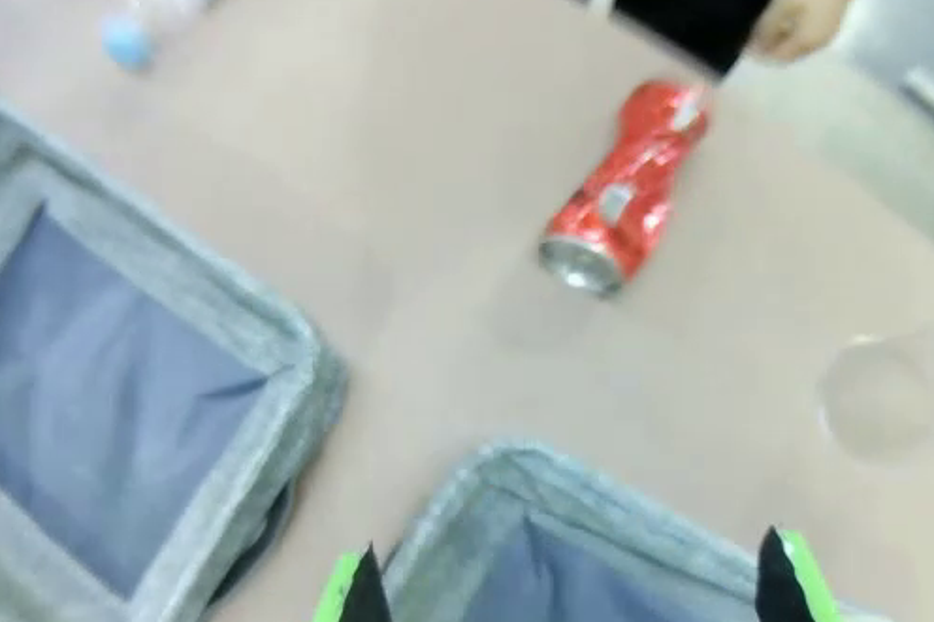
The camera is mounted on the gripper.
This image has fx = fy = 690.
[request] What is the direct line distance between the red can at (601, 236) and the blue cap at (128, 44)?
[reply] 324mm
[request] Width across the red can, please.
[reply] 47mm
[request] Give me the depth of the red can.
[reply] 343mm
[request] What is the depth value of the blue cap?
[reply] 339mm
